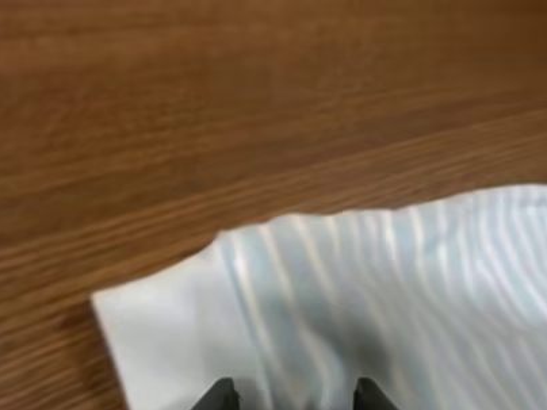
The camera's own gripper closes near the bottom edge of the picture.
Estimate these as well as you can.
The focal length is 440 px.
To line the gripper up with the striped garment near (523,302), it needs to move 0.083m right.
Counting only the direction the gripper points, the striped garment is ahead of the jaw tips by 0.065m.
